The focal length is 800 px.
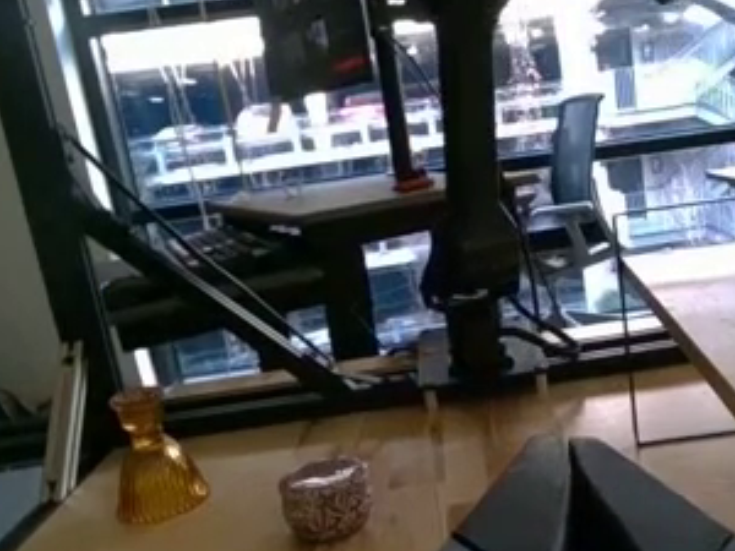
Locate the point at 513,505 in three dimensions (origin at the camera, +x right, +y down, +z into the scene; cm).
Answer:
(1.5, 2.3, 7.8)

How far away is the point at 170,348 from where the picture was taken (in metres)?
1.033

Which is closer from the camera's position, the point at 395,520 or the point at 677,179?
the point at 395,520

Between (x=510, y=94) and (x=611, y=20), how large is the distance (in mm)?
537

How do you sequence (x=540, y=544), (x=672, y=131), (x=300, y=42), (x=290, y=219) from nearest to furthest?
(x=540, y=544) → (x=290, y=219) → (x=300, y=42) → (x=672, y=131)

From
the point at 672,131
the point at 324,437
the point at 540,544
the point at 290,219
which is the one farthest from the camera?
the point at 672,131

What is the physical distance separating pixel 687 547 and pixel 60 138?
2.489 feet

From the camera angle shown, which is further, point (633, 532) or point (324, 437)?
point (324, 437)

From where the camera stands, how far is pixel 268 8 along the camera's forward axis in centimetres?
171.6

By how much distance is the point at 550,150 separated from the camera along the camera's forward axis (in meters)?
3.453

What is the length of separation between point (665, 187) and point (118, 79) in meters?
2.411

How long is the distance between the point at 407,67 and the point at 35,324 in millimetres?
2619

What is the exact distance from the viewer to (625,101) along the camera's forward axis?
3.420 m

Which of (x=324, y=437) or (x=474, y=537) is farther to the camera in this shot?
(x=324, y=437)

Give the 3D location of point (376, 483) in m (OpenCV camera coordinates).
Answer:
(0.008, 0.160, 0.608)

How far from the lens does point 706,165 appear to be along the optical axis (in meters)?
3.376

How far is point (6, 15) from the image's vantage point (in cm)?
73.4

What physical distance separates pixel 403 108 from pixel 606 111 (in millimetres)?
2341

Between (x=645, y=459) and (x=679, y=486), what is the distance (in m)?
0.052

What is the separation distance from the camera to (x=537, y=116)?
137.50 inches

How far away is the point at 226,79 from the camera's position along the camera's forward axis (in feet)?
11.642

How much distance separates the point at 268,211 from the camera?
1.410 m

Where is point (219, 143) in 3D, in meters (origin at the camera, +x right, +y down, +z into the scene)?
(-0.614, -0.561, 3.596)
